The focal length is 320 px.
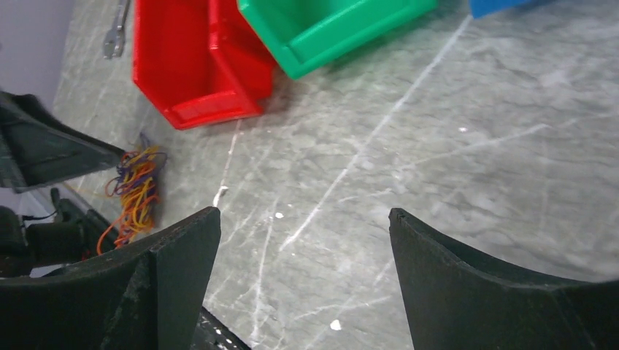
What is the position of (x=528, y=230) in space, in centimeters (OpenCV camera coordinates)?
(13.2, 3.5, 19.4)

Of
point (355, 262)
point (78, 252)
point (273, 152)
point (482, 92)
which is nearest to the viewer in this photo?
point (482, 92)

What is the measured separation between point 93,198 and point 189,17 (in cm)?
33.3

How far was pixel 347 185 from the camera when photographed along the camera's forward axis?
0.862ft

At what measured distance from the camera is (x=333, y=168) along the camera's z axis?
0.27 metres

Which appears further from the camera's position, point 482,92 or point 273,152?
point 273,152

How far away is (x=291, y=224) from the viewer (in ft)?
0.95

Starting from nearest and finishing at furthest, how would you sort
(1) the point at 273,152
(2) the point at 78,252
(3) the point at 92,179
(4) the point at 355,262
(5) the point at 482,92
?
(5) the point at 482,92, (4) the point at 355,262, (1) the point at 273,152, (2) the point at 78,252, (3) the point at 92,179

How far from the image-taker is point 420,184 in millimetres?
231

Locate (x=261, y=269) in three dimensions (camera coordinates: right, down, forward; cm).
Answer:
(-5.2, 9.3, 30.6)

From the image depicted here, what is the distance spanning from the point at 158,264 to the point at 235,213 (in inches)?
9.54

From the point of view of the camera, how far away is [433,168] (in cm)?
22.7

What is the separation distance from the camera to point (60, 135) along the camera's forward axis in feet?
0.98

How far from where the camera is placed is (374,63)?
0.840ft

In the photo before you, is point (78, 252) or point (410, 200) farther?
point (78, 252)

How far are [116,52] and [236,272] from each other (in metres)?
0.40

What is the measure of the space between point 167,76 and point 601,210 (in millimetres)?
368

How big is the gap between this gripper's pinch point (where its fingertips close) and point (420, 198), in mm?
115

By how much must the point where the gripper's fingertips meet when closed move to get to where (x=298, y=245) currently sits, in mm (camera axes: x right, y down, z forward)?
(-9, 46, 135)

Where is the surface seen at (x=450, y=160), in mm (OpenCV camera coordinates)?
(94, -9, 221)

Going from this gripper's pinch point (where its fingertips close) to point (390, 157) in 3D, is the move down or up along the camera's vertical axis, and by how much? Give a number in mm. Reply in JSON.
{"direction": "up", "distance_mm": 31}

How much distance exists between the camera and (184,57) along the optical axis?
343 millimetres

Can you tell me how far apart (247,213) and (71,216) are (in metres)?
0.38

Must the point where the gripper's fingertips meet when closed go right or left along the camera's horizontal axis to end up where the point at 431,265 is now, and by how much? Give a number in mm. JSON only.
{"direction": "right", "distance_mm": 40}

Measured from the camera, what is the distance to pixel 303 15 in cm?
28.9

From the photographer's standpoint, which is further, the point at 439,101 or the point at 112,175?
the point at 112,175

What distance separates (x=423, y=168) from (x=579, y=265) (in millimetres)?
106
